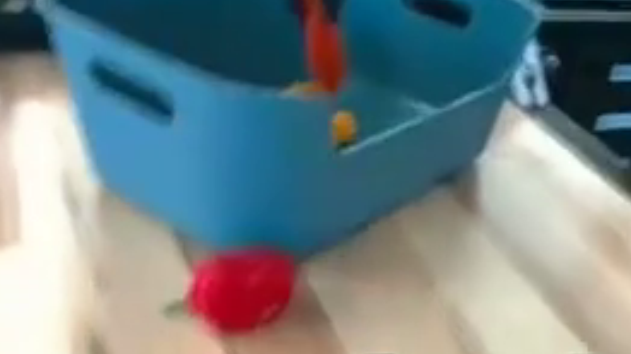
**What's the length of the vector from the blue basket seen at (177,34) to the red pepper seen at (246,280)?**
roughly 0.161 m

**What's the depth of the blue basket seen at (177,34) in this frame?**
About 0.368 m from the camera.

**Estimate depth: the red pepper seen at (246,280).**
Roughly 0.269 m.

